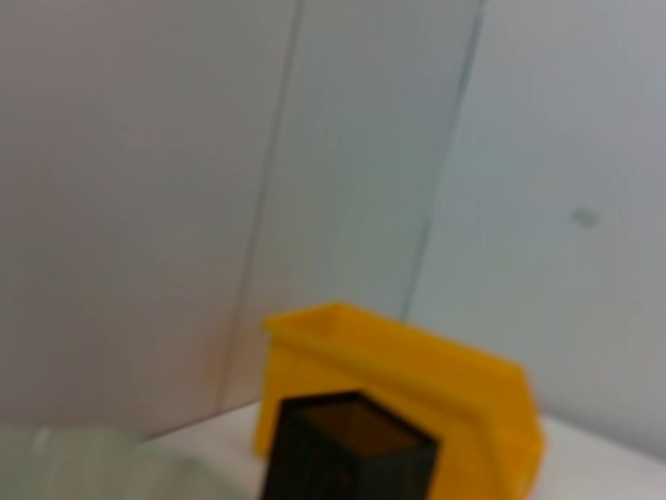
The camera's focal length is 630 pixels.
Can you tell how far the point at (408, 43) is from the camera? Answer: About 71 centimetres.
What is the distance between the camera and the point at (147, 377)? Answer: Roughly 50 centimetres.
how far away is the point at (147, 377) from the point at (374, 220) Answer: I get 36 centimetres.
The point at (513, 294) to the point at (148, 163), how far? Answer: They're about 58 centimetres apart.
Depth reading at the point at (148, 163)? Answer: I'd say 44 centimetres.
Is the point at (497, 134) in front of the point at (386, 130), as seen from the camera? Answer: No.
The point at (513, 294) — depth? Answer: 87 centimetres or so.
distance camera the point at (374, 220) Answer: 76 centimetres or so.
